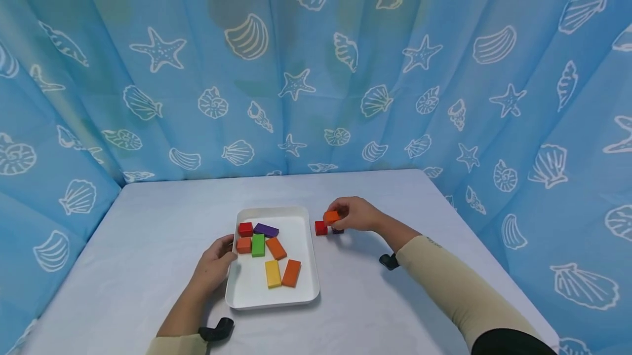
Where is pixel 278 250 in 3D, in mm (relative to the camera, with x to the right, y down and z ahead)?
(-77, 193, 589)

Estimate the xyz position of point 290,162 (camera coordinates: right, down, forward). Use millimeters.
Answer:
(-67, -56, 804)

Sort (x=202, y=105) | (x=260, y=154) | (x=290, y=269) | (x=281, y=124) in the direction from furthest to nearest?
(x=260, y=154)
(x=281, y=124)
(x=202, y=105)
(x=290, y=269)

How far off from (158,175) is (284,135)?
420 mm

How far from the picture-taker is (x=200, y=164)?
74.5 centimetres

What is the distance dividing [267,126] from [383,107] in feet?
1.102

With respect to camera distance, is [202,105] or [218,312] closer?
[218,312]

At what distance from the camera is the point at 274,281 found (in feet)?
1.746

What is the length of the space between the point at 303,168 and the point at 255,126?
0.744 ft

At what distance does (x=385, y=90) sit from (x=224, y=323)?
70.5 centimetres

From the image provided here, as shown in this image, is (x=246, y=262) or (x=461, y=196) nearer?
(x=246, y=262)

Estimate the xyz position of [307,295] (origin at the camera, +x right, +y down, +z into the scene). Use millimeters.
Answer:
(-6, 275, 517)

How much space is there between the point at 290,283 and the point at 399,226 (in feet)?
0.883

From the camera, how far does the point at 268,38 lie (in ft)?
1.722

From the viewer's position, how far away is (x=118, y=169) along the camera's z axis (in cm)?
72.0

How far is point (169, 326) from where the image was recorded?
1.334 ft

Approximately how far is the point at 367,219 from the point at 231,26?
1.737 feet

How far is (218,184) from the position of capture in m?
0.803

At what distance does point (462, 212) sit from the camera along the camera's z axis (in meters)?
0.814

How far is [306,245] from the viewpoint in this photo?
0.606 m

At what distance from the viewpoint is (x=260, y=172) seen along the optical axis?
32.26 inches

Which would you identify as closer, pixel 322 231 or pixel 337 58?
pixel 337 58

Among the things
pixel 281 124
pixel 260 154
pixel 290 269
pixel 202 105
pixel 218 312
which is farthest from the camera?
pixel 260 154
